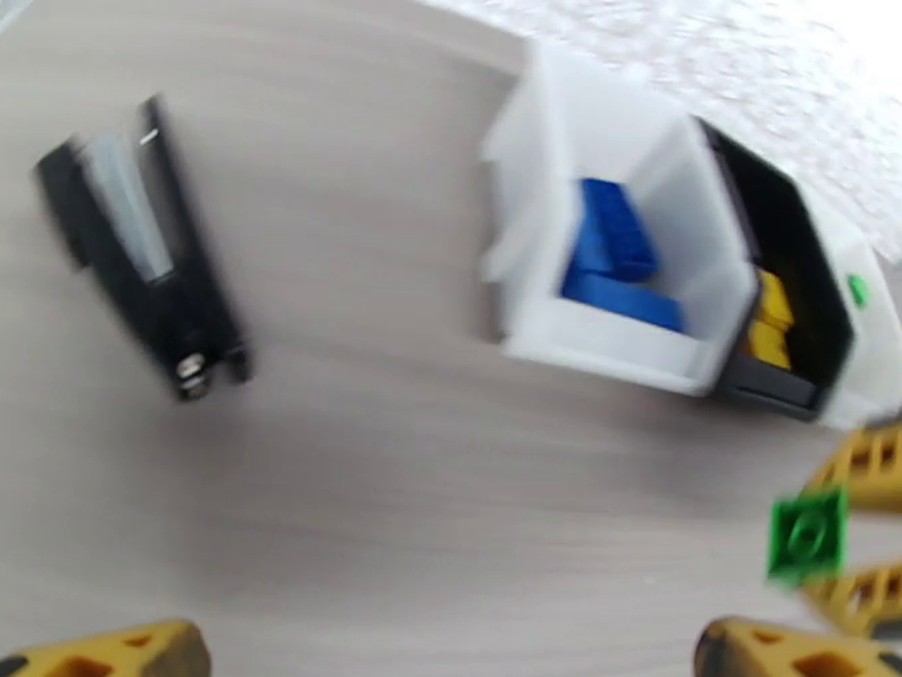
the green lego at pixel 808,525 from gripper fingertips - 15 cm
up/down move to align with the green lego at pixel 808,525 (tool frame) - down 3 cm
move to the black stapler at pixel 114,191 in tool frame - left 14 cm, up 7 cm, forward 16 cm
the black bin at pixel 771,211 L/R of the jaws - right
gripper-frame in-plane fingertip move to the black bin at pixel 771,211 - right 25 cm, up 4 cm
